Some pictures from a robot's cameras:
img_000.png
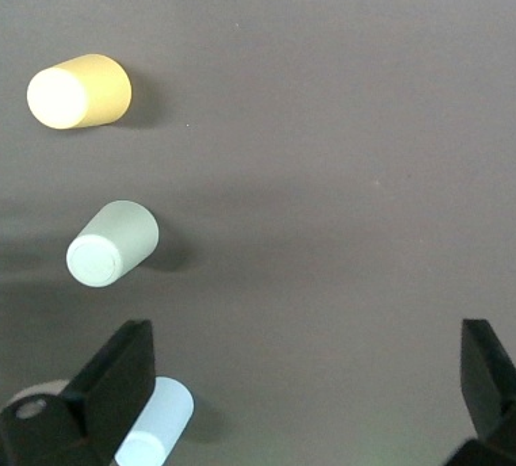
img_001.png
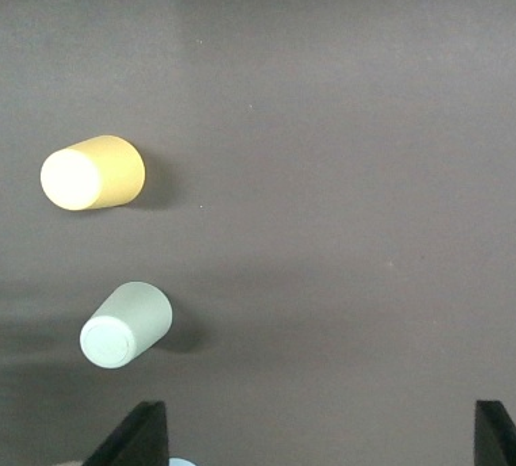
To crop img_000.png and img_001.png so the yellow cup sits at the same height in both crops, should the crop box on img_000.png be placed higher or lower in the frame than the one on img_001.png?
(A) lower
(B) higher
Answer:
(B) higher
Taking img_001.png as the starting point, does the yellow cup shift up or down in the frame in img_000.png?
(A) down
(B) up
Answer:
(B) up
